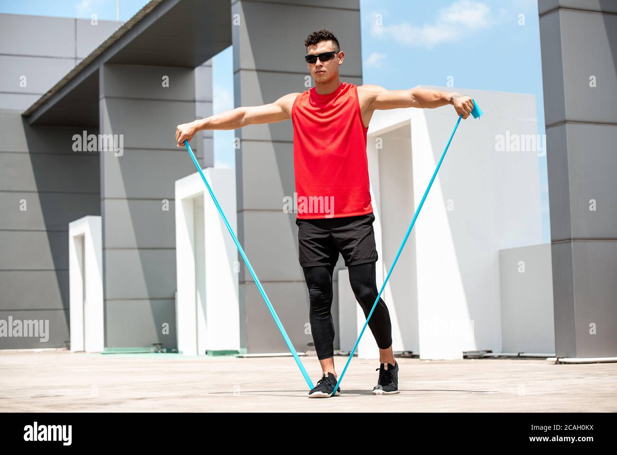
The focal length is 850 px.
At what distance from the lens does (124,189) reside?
787 inches

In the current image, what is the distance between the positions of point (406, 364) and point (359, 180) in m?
4.96

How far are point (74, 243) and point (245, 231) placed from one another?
10086mm

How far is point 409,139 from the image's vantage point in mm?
13055

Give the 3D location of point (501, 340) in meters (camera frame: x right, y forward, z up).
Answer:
(2.64, 11.58, -1.54)

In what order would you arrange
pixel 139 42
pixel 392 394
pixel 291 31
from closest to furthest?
pixel 392 394 < pixel 291 31 < pixel 139 42

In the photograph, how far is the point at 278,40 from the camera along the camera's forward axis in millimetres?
14859

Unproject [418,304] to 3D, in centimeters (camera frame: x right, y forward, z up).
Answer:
(148, 1135, -104)

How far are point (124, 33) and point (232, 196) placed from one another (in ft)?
18.2

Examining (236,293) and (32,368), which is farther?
(236,293)

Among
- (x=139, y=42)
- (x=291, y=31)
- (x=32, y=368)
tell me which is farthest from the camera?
(x=139, y=42)

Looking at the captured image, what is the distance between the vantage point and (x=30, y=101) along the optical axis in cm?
2773

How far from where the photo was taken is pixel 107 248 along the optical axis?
1977 cm

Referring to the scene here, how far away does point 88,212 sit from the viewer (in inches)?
1031

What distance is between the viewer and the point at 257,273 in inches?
565

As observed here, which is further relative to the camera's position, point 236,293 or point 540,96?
point 236,293

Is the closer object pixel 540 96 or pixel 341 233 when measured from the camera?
pixel 341 233

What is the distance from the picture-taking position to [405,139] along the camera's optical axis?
1303 centimetres

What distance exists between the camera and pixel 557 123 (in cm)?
910

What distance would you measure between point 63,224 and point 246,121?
69.3ft

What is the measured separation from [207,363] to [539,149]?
18.7ft

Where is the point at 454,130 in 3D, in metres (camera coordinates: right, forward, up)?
(1.00, 5.78, 0.66)
